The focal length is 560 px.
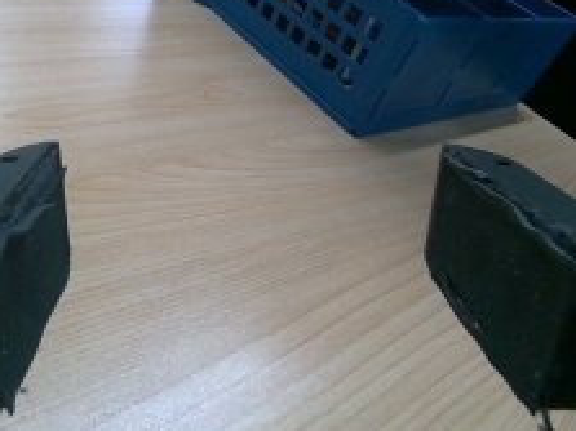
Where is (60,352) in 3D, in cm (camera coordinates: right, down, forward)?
(-7.9, 4.8, 18.8)

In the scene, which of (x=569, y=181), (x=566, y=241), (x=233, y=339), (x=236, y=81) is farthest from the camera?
(x=569, y=181)

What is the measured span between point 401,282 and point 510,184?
0.674 feet

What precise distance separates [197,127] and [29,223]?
0.246 meters

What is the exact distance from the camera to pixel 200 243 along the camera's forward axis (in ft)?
0.834

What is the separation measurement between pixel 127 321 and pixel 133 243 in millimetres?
40

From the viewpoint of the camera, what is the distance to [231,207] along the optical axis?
28.1 cm

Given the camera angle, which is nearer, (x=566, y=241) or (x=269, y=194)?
(x=566, y=241)

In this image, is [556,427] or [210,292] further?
[556,427]

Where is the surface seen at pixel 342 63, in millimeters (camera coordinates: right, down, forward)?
(35, -103, 381)

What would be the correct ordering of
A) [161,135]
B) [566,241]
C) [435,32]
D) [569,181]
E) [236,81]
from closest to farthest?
[566,241] < [161,135] < [435,32] < [236,81] < [569,181]

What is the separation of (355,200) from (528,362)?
248 mm

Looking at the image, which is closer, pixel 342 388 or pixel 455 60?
pixel 342 388

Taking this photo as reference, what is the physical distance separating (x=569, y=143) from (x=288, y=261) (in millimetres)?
382

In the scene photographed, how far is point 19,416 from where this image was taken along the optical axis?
16.8 cm

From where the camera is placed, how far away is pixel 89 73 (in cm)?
31.5

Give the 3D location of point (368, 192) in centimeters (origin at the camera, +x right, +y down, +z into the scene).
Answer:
(4.7, -1.4, 34.4)

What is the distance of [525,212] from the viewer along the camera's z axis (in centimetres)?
8.6

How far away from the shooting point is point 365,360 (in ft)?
0.804

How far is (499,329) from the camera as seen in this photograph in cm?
9.2

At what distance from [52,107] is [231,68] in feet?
0.481

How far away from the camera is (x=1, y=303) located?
0.237 ft

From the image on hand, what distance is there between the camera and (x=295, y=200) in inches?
12.14
